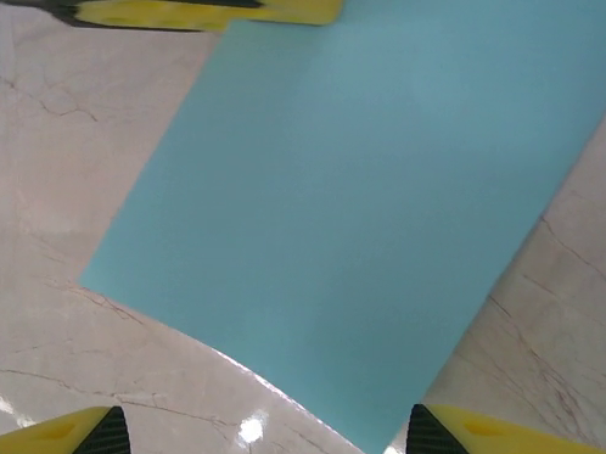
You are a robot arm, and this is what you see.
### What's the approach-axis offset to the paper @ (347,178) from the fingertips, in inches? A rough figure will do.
3

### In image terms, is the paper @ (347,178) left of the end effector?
No.

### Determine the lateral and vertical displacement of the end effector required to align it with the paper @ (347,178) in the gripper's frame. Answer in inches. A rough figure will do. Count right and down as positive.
[1, -1]

